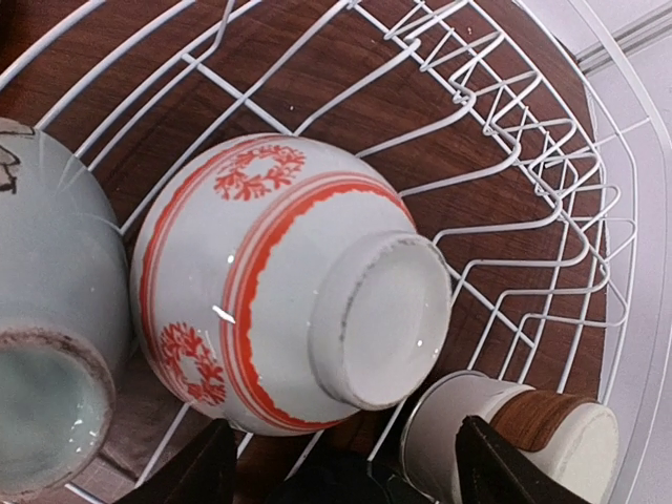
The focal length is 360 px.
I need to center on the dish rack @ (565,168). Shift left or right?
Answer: right
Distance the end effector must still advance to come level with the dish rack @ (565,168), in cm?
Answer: 23.7
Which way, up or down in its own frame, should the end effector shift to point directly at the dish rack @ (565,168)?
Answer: up
